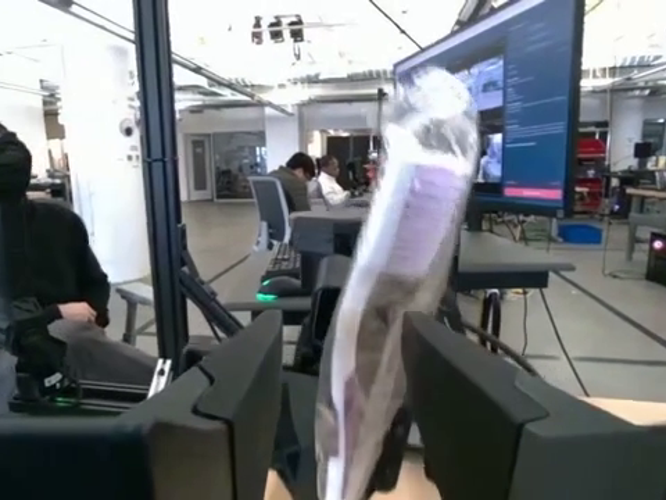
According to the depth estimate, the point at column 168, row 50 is 55.2 centimeters from the camera.
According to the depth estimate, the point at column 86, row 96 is 359.2 centimeters from the camera.
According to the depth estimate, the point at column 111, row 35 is 365.0 centimeters from the camera.
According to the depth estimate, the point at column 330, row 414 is 13.1 centimeters from the camera.
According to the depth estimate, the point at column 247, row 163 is 531.0 centimeters from the camera.
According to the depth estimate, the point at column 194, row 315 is 65.1 centimeters from the camera.
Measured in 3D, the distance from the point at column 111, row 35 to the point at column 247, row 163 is 201.8 centimeters.
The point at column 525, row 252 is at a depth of 117.0 centimeters.
